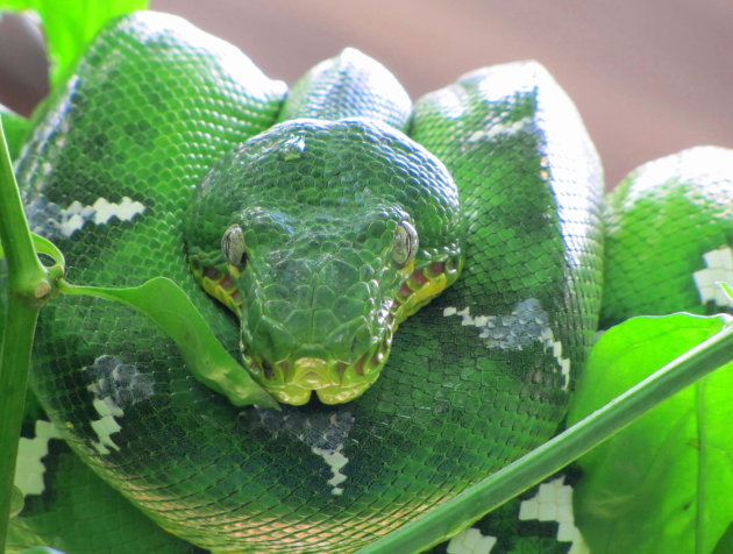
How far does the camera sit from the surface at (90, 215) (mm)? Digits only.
268
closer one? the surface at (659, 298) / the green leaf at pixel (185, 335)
green leaf at pixel (185, 335)
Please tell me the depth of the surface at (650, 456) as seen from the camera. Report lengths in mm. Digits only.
246
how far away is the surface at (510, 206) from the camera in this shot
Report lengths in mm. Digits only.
281
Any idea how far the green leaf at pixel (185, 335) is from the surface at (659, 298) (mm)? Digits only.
135
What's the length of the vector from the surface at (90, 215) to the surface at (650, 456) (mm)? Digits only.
131
